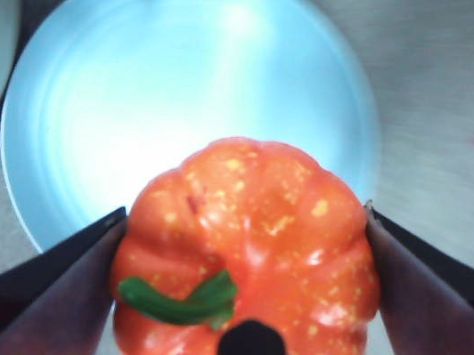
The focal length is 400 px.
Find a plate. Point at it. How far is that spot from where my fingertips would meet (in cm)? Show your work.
Where the fingertips would meet: pixel (244, 217), depth ~ 13.4 cm
Plate: pixel (175, 54), depth ~ 23.5 cm
Ahead = object depth - fingertip depth = 23.5 - 13.4 = 10.1 cm
Right of the fingertips ~ -4.0 cm
Down from the fingertips ~ -7.6 cm
Distance = sqrt(ahead**2 + right**2 + down**2) = sqrt(10.1**2 + (-4.0)**2 + (-7.6)**2) = 13.3 cm
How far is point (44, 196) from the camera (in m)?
0.235
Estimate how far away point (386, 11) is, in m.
0.233
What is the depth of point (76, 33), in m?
0.218
